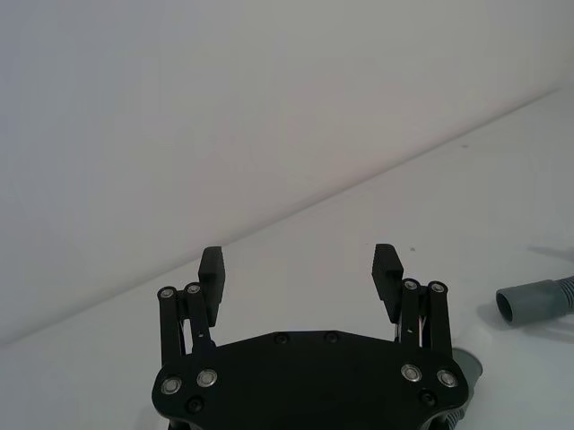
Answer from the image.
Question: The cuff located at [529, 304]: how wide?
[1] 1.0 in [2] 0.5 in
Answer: 1

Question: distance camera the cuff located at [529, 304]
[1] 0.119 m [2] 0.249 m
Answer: 2

